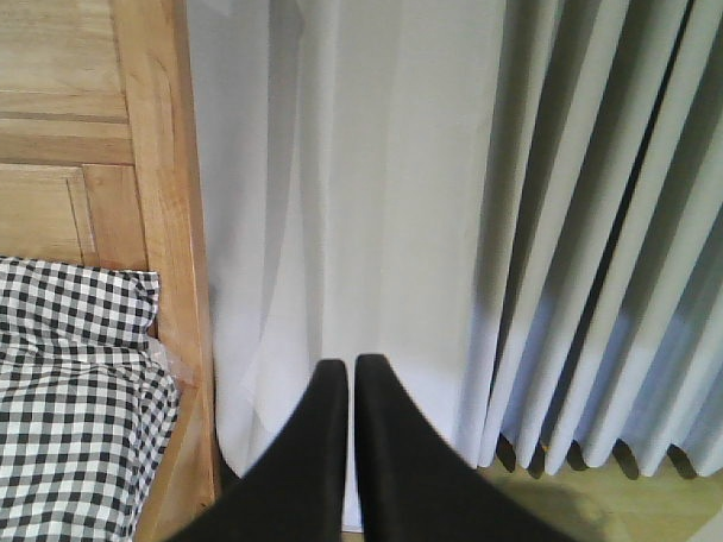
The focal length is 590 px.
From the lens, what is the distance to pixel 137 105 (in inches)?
26.12

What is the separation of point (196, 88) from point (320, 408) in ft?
2.49

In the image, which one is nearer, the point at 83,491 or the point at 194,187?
the point at 83,491

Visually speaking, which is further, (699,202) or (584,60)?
(699,202)

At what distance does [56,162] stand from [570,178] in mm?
726

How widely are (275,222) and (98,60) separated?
12.65 inches

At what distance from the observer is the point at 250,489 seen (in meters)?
0.07

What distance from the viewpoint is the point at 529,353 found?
1166mm

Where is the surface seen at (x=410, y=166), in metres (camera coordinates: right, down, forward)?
(0.069, -0.144, 0.825)

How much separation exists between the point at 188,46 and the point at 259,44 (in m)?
0.12

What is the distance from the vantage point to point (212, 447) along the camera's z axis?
95.1 cm

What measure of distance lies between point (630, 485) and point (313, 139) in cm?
103.0

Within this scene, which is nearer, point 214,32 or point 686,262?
point 214,32

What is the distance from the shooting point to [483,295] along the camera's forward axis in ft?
3.38

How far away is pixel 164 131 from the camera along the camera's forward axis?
678 mm

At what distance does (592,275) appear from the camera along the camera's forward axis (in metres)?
1.02

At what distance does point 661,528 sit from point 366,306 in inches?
31.40

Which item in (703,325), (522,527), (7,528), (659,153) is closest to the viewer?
(522,527)

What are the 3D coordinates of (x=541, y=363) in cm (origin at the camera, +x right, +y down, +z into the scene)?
(34.0, 17.4, 114.7)

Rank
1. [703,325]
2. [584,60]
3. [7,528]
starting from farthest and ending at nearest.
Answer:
[703,325] > [584,60] > [7,528]

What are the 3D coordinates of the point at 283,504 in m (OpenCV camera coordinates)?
(-0.009, 0.027, 0.071)

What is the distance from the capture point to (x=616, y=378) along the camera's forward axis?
1.17 meters

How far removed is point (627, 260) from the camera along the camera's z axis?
1.00 metres
